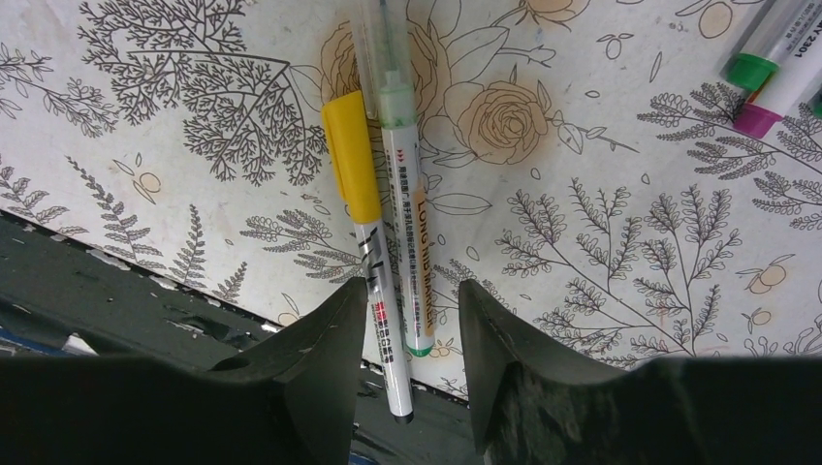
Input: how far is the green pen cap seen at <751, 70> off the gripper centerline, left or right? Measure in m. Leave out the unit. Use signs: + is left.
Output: -0.096
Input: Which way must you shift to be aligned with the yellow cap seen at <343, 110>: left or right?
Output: left
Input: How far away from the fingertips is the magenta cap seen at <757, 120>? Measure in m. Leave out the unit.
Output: 0.118
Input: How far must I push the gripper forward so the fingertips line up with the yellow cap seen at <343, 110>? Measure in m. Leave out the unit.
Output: 0.026
